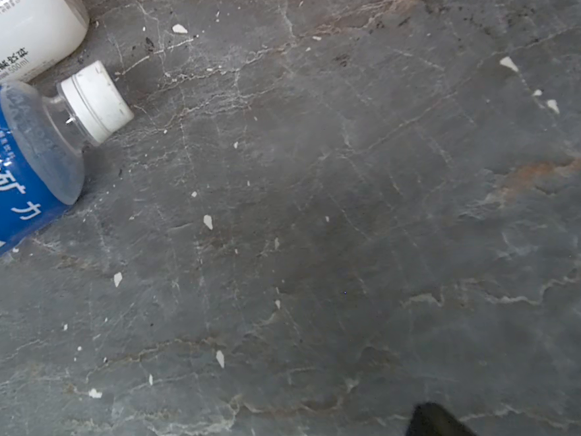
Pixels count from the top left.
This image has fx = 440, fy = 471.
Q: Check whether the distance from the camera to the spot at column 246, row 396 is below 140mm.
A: no
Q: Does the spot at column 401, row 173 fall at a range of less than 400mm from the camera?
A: yes
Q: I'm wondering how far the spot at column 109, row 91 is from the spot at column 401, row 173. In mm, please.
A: 135mm
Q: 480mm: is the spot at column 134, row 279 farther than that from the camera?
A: no
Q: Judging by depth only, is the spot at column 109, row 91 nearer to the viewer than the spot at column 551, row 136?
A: yes
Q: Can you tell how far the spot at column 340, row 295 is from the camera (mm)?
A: 201mm
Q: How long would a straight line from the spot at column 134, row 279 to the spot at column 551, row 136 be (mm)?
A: 191mm
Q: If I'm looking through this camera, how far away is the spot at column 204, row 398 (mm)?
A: 192mm
